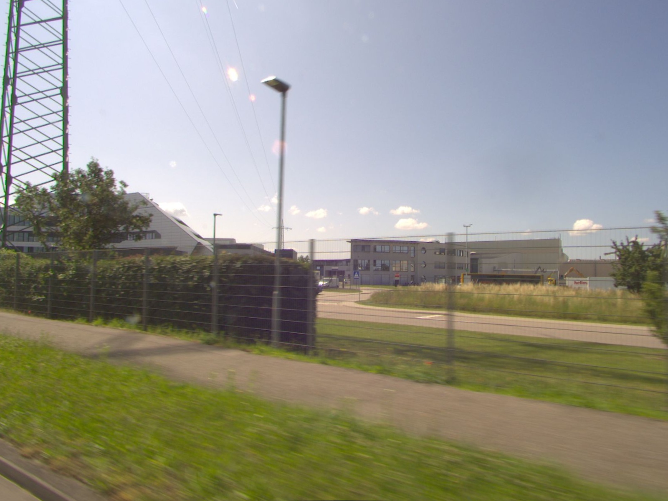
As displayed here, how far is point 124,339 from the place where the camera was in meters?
8.44

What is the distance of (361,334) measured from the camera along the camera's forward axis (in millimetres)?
14517

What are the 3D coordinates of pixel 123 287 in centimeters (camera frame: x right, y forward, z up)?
(-585, 1146, -98)

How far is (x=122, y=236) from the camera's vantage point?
1599 centimetres

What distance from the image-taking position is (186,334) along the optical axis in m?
9.18

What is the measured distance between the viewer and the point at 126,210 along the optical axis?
53.5 ft

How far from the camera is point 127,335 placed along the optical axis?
29.5ft

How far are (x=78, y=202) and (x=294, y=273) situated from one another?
423 inches

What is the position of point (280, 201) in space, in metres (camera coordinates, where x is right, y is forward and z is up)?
(-1.03, 7.89, 0.91)

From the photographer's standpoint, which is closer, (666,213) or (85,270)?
(666,213)

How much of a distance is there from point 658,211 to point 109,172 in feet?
60.2

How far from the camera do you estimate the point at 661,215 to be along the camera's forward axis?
36.7ft

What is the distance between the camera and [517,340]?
14.6 meters

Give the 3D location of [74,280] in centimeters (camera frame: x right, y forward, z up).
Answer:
(-791, 1261, -88)

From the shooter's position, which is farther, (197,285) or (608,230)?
(197,285)

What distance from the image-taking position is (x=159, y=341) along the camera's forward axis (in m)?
8.21

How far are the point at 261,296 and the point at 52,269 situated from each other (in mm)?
7947

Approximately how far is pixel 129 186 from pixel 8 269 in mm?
4985

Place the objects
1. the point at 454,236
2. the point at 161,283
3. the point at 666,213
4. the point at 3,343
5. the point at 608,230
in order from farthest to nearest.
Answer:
the point at 666,213, the point at 161,283, the point at 3,343, the point at 454,236, the point at 608,230

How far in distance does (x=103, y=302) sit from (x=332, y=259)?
27.8 feet

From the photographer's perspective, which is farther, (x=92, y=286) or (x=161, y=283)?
(x=92, y=286)

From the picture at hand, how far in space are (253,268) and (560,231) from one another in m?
6.05

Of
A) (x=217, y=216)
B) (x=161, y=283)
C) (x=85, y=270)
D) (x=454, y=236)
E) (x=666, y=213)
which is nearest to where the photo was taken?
(x=454, y=236)
